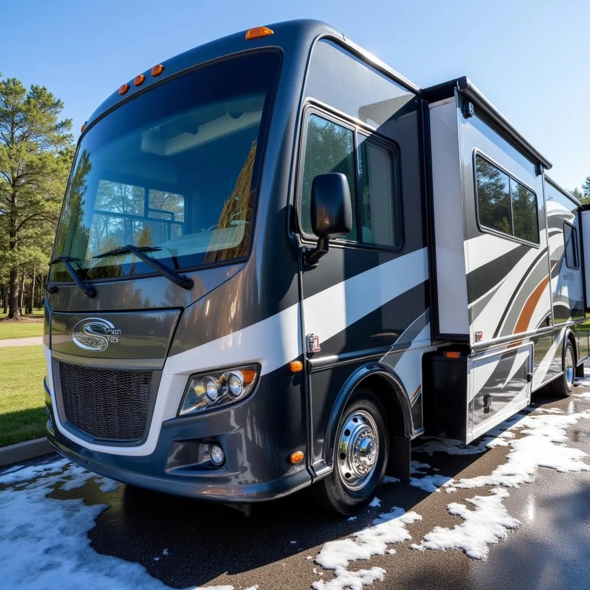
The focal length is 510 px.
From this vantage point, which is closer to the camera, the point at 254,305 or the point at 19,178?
the point at 254,305

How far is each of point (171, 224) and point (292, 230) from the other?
2.60 feet

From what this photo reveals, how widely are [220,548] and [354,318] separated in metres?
1.58

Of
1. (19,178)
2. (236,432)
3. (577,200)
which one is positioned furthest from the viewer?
(19,178)

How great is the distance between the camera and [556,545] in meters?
2.95

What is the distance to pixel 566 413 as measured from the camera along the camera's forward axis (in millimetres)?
6195

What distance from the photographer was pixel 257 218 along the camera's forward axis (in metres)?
2.70

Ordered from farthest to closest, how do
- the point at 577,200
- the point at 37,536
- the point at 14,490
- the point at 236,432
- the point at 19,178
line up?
the point at 19,178
the point at 577,200
the point at 14,490
the point at 37,536
the point at 236,432

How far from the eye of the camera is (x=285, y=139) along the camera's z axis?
280cm

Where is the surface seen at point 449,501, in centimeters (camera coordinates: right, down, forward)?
(109, 146, 358)

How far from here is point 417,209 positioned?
3.94 m

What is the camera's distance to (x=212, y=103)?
308 cm

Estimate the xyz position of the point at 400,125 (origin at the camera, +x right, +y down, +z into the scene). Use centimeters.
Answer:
(80, -128, 382)

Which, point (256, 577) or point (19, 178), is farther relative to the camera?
point (19, 178)

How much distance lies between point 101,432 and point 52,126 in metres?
33.9

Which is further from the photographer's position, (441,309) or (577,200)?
(577,200)

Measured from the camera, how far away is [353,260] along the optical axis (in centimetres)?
323

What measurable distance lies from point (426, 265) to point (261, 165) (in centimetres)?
180

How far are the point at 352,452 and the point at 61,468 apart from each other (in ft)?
9.03

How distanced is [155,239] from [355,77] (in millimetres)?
1735

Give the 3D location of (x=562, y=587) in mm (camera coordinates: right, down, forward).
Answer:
(1336, 1460, 2527)

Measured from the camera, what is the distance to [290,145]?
9.27 feet

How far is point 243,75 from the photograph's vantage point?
3.01 meters
